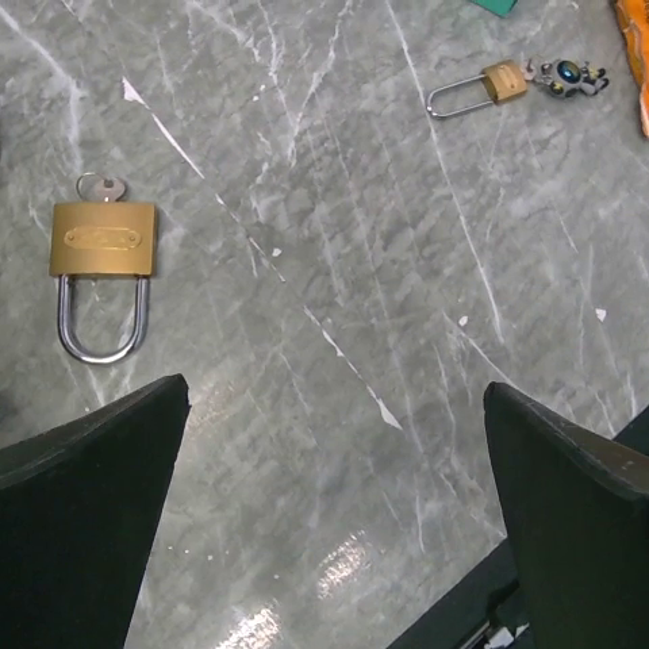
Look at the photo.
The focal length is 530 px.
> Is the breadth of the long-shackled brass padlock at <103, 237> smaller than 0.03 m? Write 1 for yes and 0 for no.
0
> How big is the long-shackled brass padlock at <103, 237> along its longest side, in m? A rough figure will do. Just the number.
0.13
